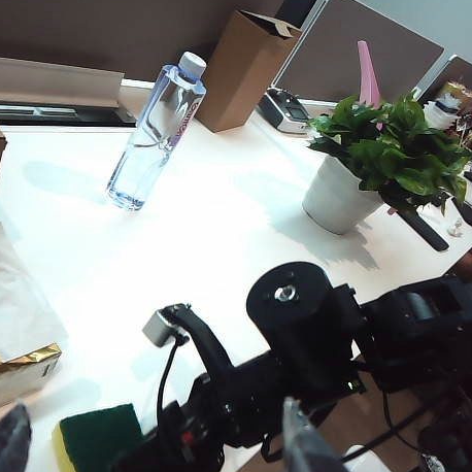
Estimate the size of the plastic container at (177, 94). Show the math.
Real size ≈ 23.6 cm
Edges: (120, 207), (196, 55)
Size in pixels = √((196 - 120)² + (207 - 55)²) = 170 px
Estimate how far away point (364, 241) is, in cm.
100.8
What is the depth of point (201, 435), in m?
0.32
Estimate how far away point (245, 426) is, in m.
0.35
